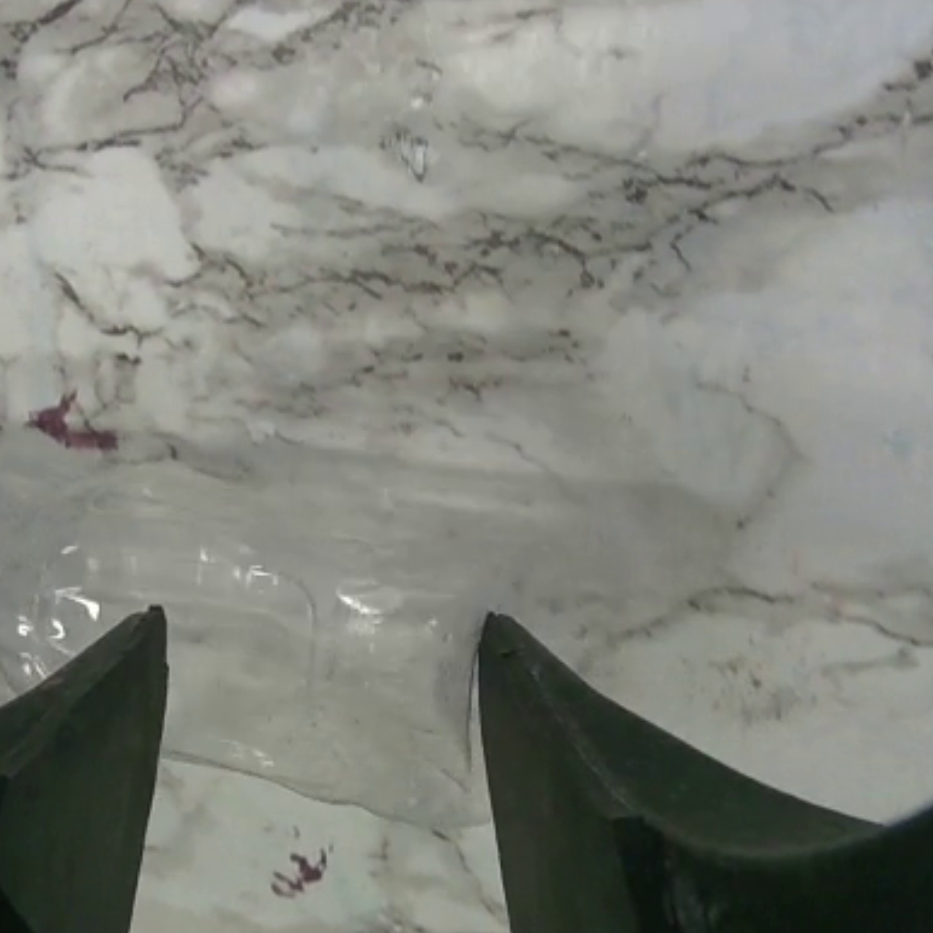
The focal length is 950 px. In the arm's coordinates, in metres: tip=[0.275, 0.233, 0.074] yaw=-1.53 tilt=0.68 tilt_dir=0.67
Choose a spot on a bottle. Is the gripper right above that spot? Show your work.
Bottle: at (325, 586)
Where the gripper would land: (460, 518)
Error right in the image ≈ -0.030 m
Error up in the image ≈ -0.018 m
Image right, in the arm's axes = (cos(yaw), sin(yaw)) = (cos(-1.53), sin(-1.53)) = (0.041, -0.999)
Image up, in the arm's axes = (-sin(yaw), cos(yaw)) = (0.999, 0.041)
Move = error right × image right + error up × image up = -0.030 × (0.041, -0.999) + (-0.018) × (0.999, 0.041) = (-0.019, 0.029) m
Goal = tip + move = (0.275, 0.233) + (-0.019, 0.029) = (0.256, 0.262) m
Distance to move = √((-0.019)² + 0.029²) = 0.035 m
Lined up (within 0.02 m)? 0.035 ≥ 0.02, so no
